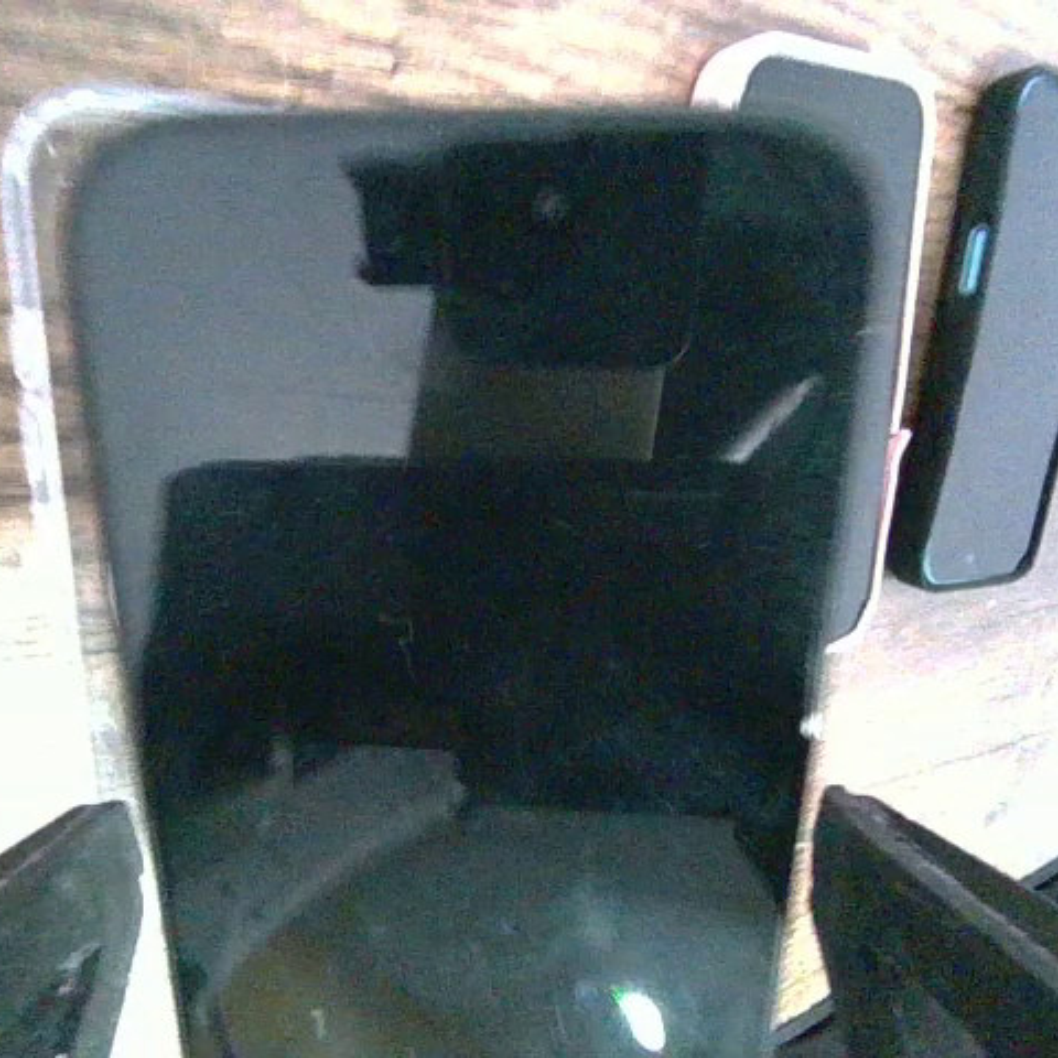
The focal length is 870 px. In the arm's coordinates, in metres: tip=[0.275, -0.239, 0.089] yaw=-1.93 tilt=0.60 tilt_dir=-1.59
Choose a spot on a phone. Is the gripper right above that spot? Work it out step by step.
Phone: pixel (1045, 159)
Spot straight below the gripper: (239, 638)
Offset right in the image ≈ 0.239 m
Offset up in the image ≈ 0.103 m
Image right, in the arm's axes = (cos(yaw), sin(yaw)) = (cos(-1.93), sin(-1.93)) = (-0.352, -0.936)
Image up, in the arm's axes = (-sin(yaw), cos(yaw)) = (0.936, -0.352)
Move = offset right × image right + offset up × image up = 0.239 × (-0.352, -0.936) + 0.103 × (0.936, -0.352) = (0.012, -0.260) m
Goal = tip + move = (0.275, -0.239) + (0.012, -0.260) = (0.287, -0.499) m
Length of the move = √(0.012² + (-0.260)²) = 0.260 m
Lined up (within 0.02 m)? 0.260 ≥ 0.02, so no
